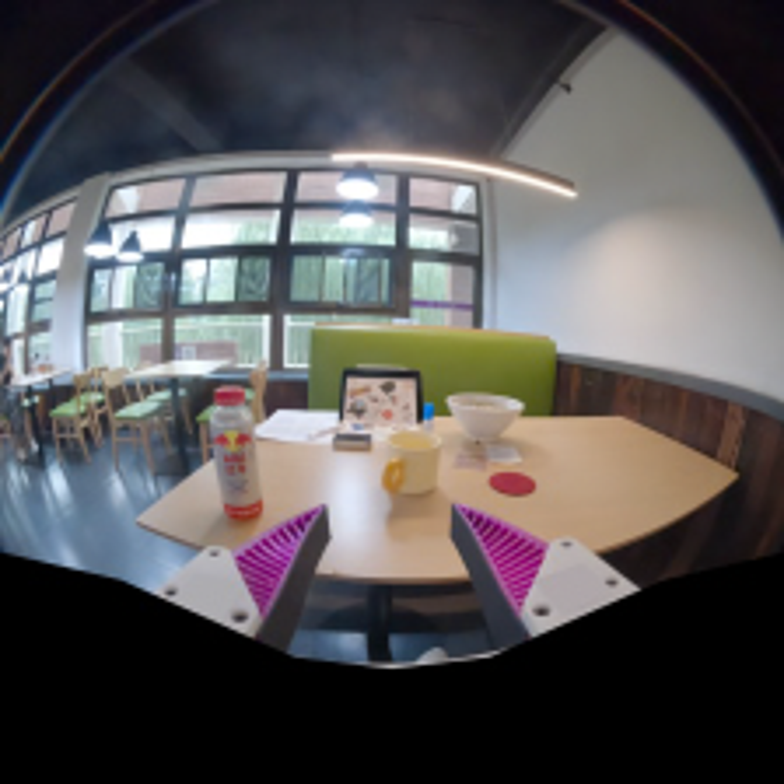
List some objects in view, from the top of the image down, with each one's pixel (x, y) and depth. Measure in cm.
1. pendant lamp: [358, 183]; 176.1 cm
2. pendant lamp: [355, 215]; 227.0 cm
3. green bench: [449, 362]; 149.9 cm
4. wooden chair: [257, 376]; 194.1 cm
5. white bowl: [481, 414]; 67.9 cm
6. white paper sheet: [295, 425]; 81.7 cm
7. plastic drink bottle: [232, 442]; 34.4 cm
8. small black box: [344, 442]; 66.8 cm
9. white paper sheet: [495, 453]; 66.4 cm
10. yellow mug: [414, 460]; 46.5 cm
11. red round coaster: [516, 484]; 50.2 cm

